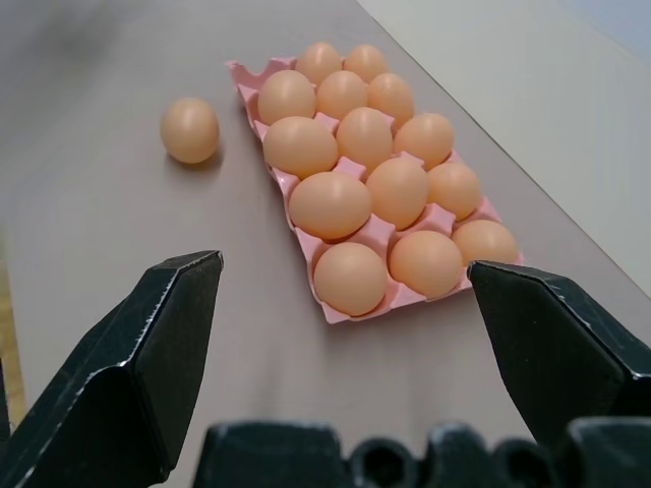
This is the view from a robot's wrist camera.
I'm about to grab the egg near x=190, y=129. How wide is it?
3.8 cm
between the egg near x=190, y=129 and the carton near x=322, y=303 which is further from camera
the egg
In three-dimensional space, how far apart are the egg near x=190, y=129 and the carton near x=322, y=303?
14.6 cm
